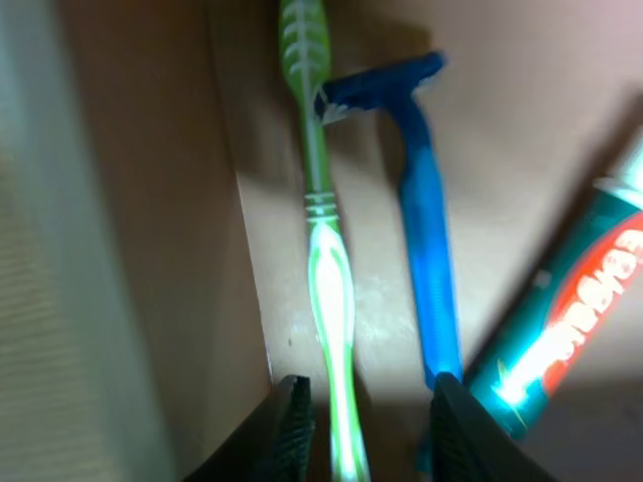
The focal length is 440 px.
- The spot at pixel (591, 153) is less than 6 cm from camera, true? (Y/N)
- N.
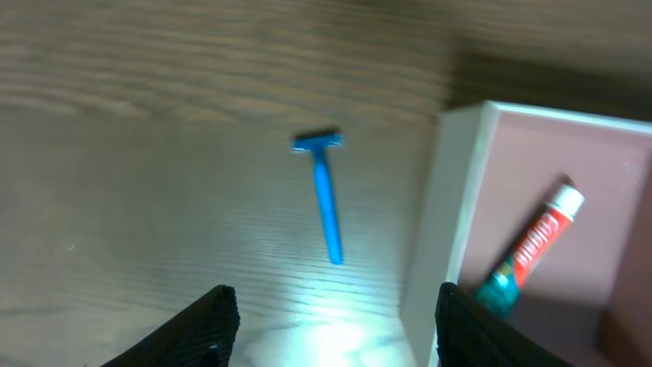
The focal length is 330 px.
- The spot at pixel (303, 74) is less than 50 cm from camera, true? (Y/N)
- Y.
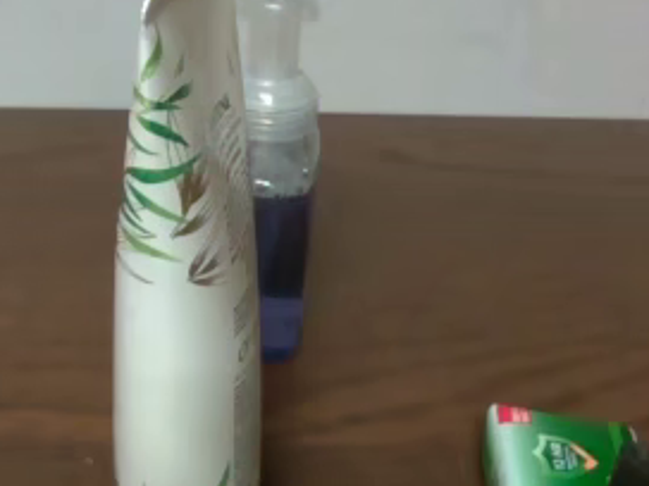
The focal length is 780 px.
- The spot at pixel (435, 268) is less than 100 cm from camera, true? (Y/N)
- Y.
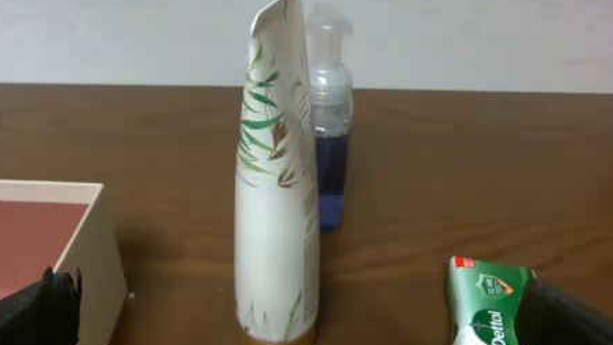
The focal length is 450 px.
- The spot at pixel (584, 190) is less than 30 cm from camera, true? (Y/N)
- N.
